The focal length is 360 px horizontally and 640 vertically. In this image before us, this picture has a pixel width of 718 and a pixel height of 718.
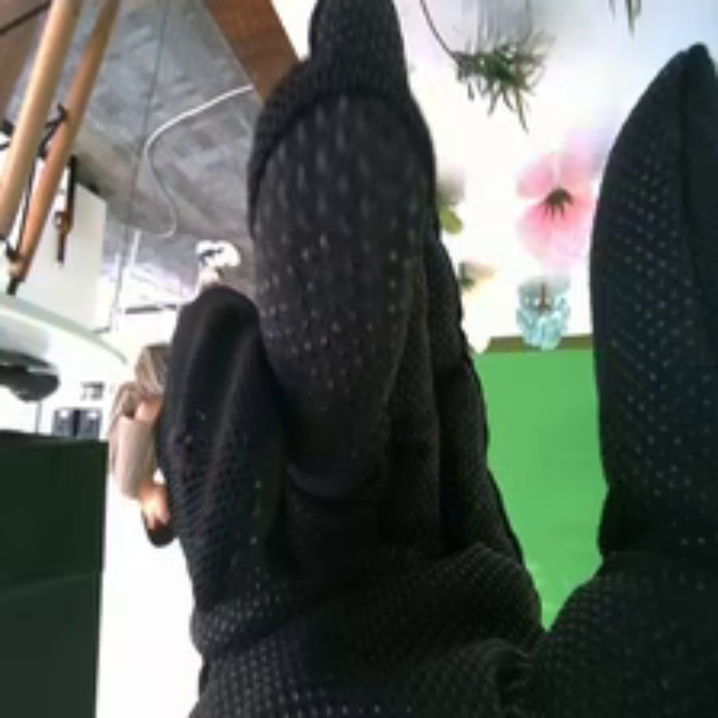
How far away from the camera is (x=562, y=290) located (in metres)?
0.324

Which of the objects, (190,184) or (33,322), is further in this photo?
(190,184)

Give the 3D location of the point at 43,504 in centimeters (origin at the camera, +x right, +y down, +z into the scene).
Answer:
(-57.9, 15.2, 65.1)

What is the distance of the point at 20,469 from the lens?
2.058ft

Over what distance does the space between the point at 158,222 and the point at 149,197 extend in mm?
186

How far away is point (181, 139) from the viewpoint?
1602mm

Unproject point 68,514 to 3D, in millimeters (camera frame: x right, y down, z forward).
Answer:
(-562, 170, 687)

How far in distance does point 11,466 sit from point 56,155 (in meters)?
0.437

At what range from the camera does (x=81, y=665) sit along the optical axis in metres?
0.682

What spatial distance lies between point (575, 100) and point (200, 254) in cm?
242.1

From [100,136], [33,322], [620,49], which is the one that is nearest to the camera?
[620,49]

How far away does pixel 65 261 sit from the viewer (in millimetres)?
1775

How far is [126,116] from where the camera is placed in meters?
1.529

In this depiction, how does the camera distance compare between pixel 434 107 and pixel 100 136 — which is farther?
pixel 100 136

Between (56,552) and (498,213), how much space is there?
821 mm

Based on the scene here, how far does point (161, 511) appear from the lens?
87.04 inches

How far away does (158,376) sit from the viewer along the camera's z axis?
7.215ft
